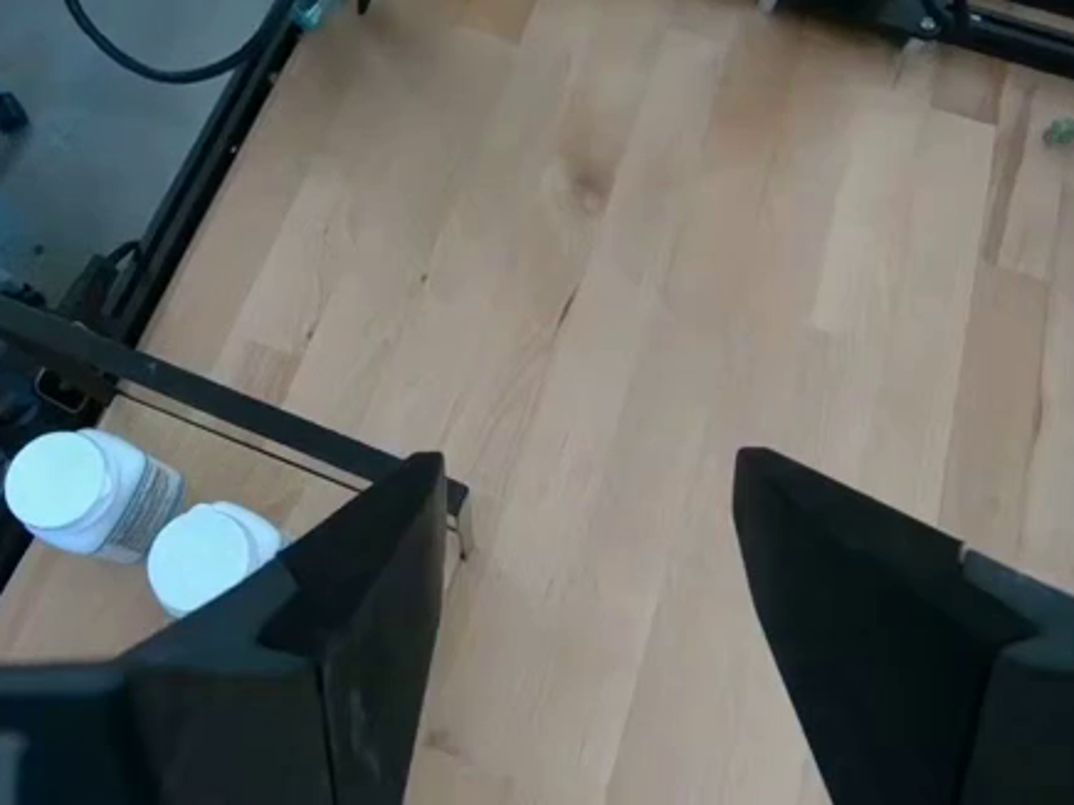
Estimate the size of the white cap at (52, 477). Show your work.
Actual size ≈ 3.8 cm
Edge pixels: (25, 446), (85, 514)
Size in pixels = √((85 - 25)² + (514 - 446)²) = 91 px
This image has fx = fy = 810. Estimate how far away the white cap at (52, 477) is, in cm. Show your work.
Depth = focal length × actual size / size in pixels = 810 × 3.8 / 91 = 33.8 cm
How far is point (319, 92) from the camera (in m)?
0.540
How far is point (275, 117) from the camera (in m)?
0.533
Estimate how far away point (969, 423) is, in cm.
47.8
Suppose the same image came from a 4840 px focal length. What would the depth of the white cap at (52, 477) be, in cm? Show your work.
Depth = focal length × actual size / size in pixels = 4840 × 3.8 / 91 = 202.1 cm
